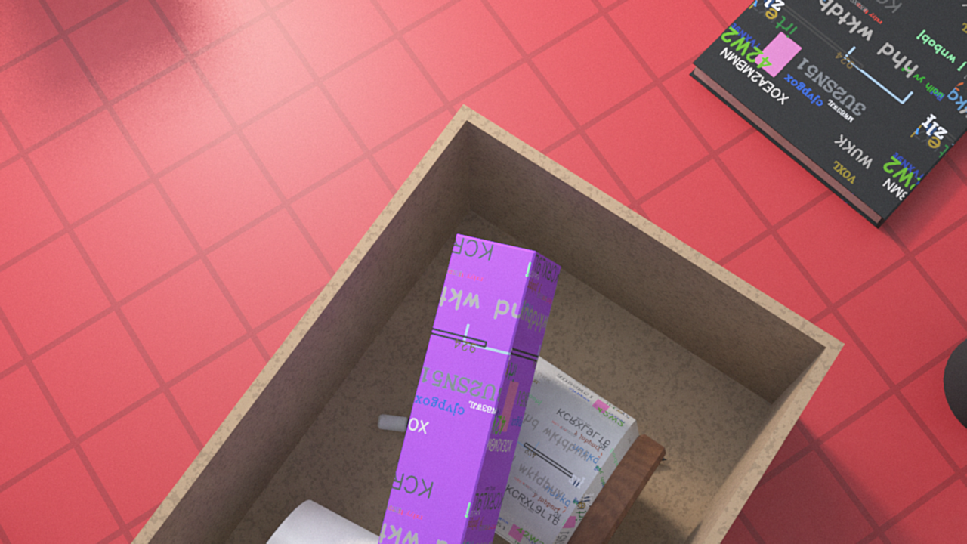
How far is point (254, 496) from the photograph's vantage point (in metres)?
0.67

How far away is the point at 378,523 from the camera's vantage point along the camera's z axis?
0.67m

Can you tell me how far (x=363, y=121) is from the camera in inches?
29.16

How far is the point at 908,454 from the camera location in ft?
2.24

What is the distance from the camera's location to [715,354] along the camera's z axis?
2.219 feet

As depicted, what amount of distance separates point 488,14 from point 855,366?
28.0 cm

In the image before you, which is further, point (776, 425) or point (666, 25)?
point (666, 25)

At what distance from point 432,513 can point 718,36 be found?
338 mm

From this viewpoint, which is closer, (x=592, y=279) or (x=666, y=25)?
(x=592, y=279)

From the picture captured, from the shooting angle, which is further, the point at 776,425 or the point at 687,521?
the point at 687,521

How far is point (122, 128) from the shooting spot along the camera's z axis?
2.427 feet

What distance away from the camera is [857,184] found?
2.336 feet

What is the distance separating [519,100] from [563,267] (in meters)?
0.10

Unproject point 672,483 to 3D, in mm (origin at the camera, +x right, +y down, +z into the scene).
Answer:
(95, 107, 676)

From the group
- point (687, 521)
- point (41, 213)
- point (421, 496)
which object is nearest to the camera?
point (421, 496)

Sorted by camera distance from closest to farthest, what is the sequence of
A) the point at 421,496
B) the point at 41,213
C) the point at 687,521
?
the point at 421,496
the point at 687,521
the point at 41,213

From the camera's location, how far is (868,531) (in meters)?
0.67

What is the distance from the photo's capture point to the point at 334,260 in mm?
716

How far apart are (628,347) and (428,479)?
0.19 meters

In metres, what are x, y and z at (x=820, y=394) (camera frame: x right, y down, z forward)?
(0.174, 0.063, 0.693)

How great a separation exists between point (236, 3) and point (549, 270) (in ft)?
0.98

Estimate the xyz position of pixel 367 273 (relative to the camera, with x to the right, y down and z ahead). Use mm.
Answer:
(-53, 1, 612)

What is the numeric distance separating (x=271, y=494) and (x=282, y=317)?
0.09 metres
